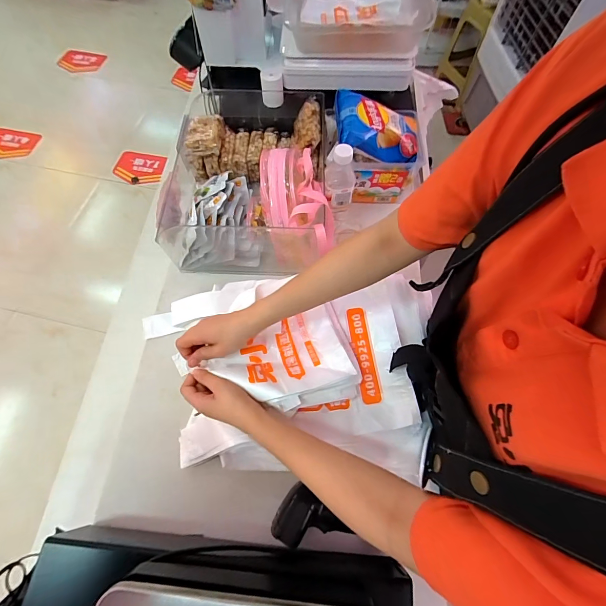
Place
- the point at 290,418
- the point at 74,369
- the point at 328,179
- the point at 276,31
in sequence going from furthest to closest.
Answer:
the point at 74,369
the point at 276,31
the point at 328,179
the point at 290,418

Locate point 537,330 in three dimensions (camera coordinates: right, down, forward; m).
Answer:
(0.148, 0.018, 0.215)

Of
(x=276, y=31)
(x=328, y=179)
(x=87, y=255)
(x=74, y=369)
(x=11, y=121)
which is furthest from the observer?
(x=11, y=121)

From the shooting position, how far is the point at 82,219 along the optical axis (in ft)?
5.03

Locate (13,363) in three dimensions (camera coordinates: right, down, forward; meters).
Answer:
(-1.094, 0.227, 1.285)

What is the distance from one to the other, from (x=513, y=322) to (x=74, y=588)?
564 millimetres

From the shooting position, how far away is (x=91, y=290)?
1.42m

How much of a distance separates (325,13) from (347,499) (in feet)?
2.67

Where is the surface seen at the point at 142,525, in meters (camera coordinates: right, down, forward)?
(-0.223, 0.309, 0.472)

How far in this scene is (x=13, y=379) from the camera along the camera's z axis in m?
1.26

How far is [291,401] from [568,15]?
1.54 m

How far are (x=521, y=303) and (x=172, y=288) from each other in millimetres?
577

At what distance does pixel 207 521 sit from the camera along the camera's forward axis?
47.7 centimetres

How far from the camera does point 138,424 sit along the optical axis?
1.769 feet

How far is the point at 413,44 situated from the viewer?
614mm

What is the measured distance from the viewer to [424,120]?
1.03m

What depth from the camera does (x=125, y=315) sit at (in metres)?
0.82

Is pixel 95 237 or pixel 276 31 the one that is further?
pixel 95 237

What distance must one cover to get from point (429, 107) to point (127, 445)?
1146mm

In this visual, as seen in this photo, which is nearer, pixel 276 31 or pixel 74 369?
pixel 276 31

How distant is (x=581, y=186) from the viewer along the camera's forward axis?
164 millimetres

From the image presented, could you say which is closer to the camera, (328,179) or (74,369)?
(328,179)

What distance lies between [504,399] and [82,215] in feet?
5.89
